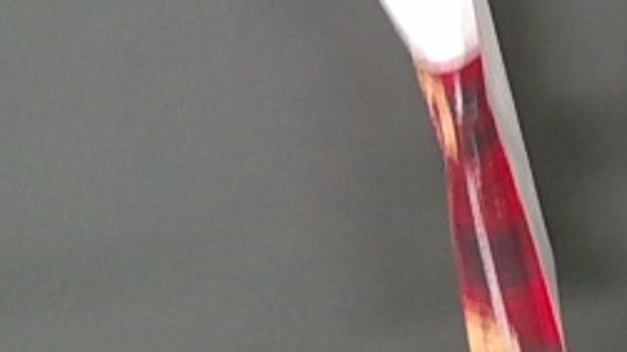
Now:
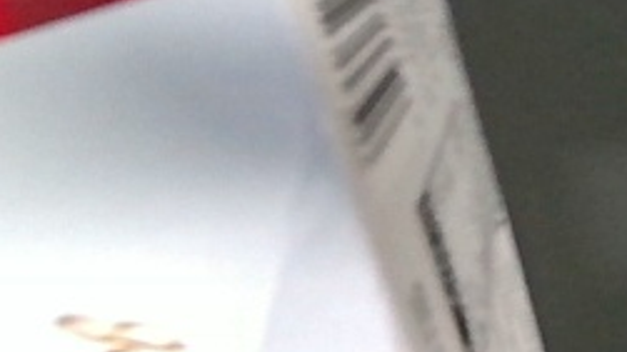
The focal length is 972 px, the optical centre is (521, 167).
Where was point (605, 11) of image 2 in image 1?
out of view
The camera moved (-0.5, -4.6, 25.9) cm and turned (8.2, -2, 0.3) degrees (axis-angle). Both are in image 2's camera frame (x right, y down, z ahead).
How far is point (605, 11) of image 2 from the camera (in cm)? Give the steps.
Match in image 1: out of view, so can't triangulate
Depth ≈ 14.9 cm
